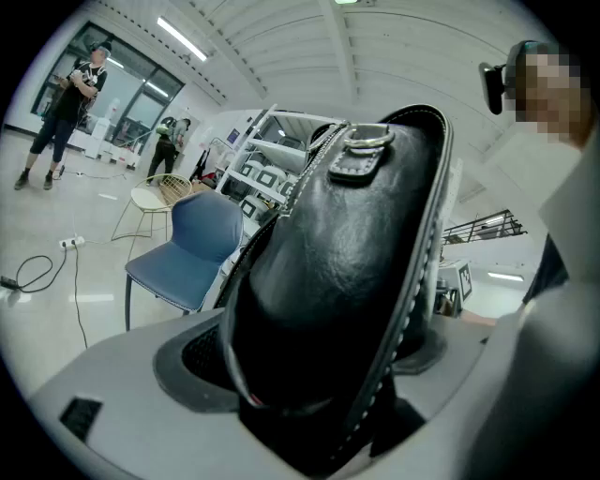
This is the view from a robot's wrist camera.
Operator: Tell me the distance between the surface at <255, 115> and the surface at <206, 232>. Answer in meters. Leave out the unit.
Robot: 5.61
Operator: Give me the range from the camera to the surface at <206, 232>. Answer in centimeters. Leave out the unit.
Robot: 75
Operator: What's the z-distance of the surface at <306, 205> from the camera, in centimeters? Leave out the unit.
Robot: 10
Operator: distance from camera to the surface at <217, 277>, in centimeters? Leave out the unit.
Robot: 71
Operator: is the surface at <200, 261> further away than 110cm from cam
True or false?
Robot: False.
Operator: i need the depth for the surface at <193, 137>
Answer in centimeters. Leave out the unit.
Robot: 277
